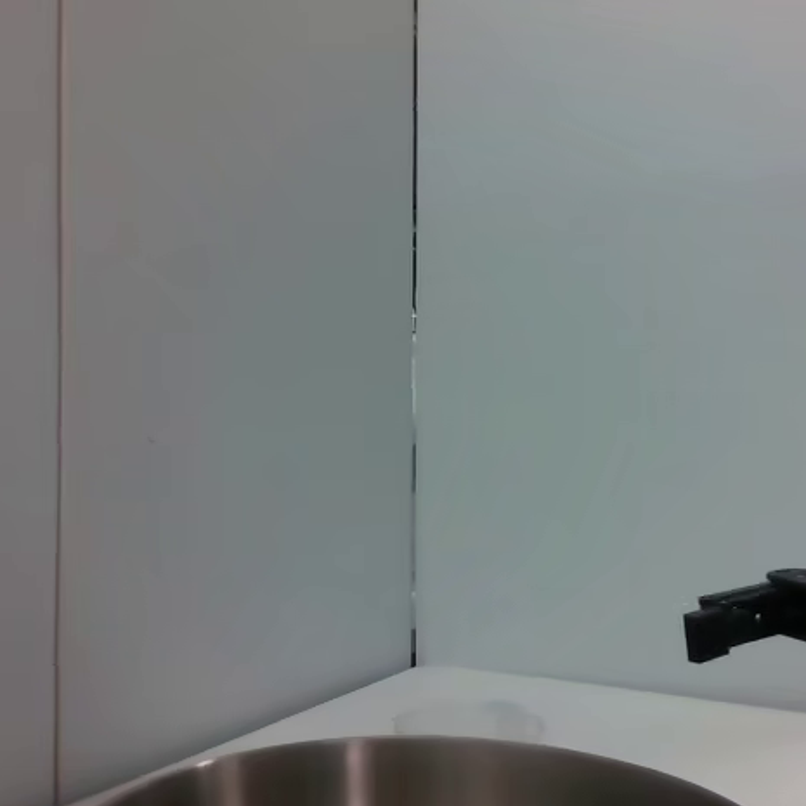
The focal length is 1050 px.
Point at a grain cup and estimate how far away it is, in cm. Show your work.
Position in the image: (465, 721)
Endpoints: (398, 715), (543, 723)
Size in the image = sqrt((543 - 398)^2 + (723 - 715)^2) = 145 px
Actual size: about 10.4 cm
Depth = focal length * actual size / size in the image = 1050 * 10.4 / 145 = 75.3 cm
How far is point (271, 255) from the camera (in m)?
0.758
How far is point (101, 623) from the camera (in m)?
0.631
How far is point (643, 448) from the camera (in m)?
0.840
